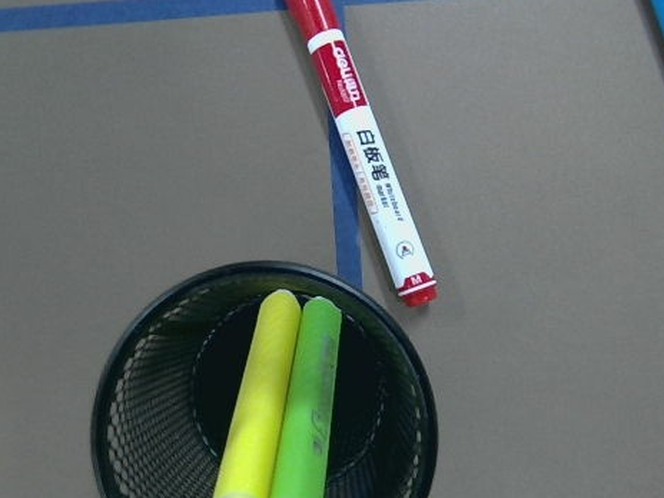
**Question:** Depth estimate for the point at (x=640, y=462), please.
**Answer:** ~10.3 in

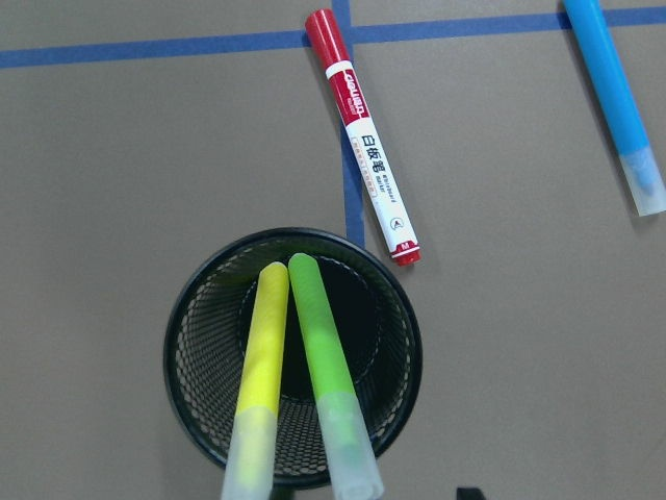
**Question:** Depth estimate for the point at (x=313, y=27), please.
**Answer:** ~10.2 in

